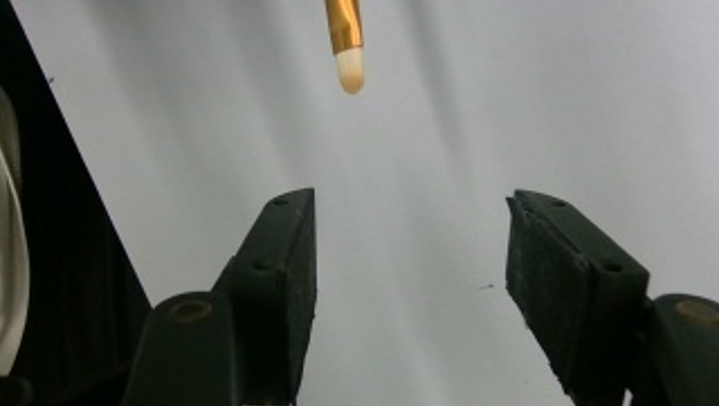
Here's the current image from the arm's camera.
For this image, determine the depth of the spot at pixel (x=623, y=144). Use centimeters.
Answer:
16.3 cm
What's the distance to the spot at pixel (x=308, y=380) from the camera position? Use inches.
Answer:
7.2 in
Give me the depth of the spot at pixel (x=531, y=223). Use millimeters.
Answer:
89 mm
